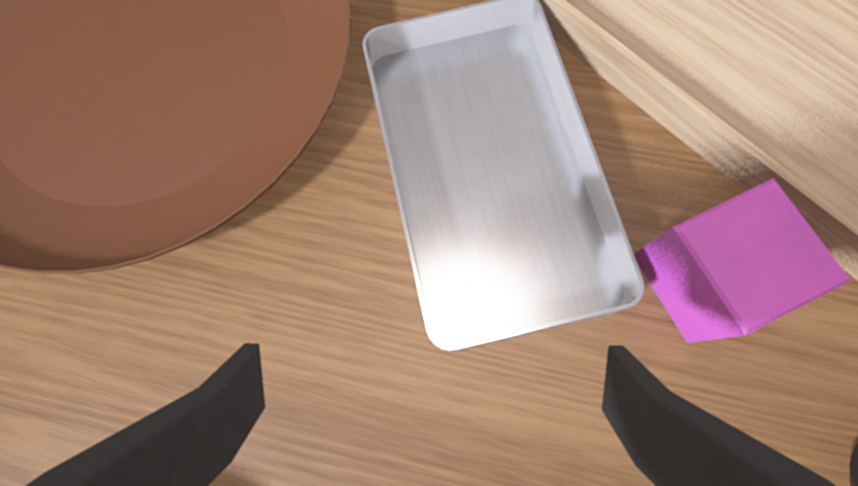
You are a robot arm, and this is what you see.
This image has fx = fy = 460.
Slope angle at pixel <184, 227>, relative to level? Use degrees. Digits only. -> 20
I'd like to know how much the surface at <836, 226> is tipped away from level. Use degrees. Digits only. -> 89
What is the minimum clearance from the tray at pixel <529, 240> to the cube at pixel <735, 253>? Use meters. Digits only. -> 0.009
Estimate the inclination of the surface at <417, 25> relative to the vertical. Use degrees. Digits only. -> 1
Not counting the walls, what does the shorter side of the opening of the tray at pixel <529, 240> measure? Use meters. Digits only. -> 0.094
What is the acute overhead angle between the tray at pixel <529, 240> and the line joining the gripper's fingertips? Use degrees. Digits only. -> 77
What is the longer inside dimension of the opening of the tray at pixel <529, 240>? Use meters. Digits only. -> 0.170
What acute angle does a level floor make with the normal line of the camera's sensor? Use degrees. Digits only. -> 74
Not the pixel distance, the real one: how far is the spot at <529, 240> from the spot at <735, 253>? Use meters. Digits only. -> 0.086
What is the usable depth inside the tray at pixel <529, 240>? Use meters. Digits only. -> 0.021
